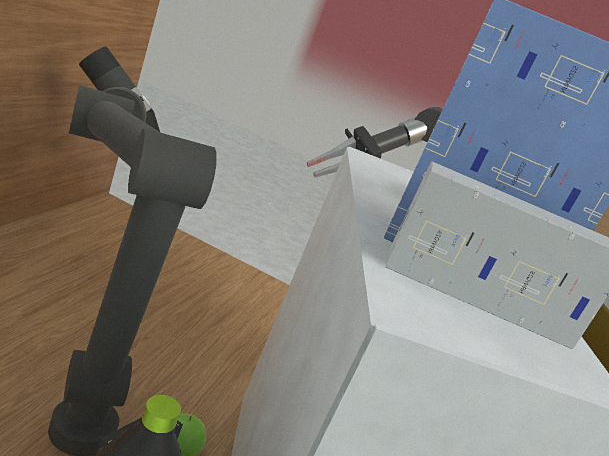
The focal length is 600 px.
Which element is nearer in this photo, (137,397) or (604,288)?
(604,288)

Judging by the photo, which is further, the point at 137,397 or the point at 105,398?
the point at 137,397

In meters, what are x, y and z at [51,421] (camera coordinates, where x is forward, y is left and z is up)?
(0.826, 0.347, -0.266)

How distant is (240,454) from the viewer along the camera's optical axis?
825 mm

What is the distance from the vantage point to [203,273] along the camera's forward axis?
140.1 cm

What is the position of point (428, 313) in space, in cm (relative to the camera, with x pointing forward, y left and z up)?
(46.3, -9.7, -6.7)

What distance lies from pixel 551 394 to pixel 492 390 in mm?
43

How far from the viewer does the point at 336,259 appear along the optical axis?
635mm

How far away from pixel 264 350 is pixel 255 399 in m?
0.122

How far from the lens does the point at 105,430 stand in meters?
0.834

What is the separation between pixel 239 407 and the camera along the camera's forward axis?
1029 millimetres

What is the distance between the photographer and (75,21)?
1202 millimetres

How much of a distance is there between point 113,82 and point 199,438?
63.5cm

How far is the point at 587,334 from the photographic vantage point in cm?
74.0

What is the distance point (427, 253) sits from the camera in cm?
50.4

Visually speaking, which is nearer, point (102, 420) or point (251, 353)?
point (102, 420)

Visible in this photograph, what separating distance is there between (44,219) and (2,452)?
679 millimetres
